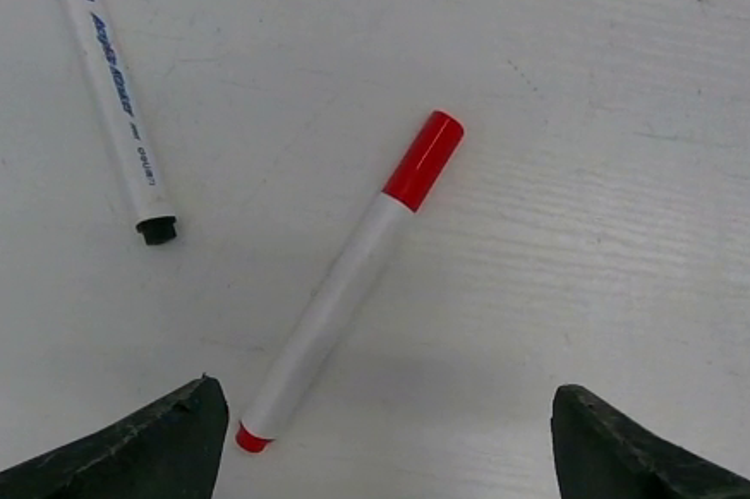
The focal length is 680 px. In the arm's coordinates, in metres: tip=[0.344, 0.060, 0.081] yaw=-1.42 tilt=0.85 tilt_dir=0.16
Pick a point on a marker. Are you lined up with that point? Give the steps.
Marker: pixel (325, 321)
Going straight down, the gripper lands at: (397, 367)
Gap right in the image ≈ -0.023 m
Gap up in the image ≈ 0.016 m
Image right, in the arm's axes = (cos(yaw), sin(yaw)) = (cos(-1.42), sin(-1.42)) = (0.150, -0.989)
Image up, in the arm's axes = (-sin(yaw), cos(yaw)) = (0.989, 0.150)
Move = gap right * image right + gap up * image up = -0.023 * (0.150, -0.989) + 0.016 * (0.989, 0.150) = (0.012, 0.025) m
Target = tip + move = (0.344, 0.060) + (0.012, 0.025) = (0.356, 0.085) m
Length of the move = sqrt(0.012^2 + 0.025^2) = 0.028 m
Lined up (within 0.02 m)? 0.028 >= 0.02, so no
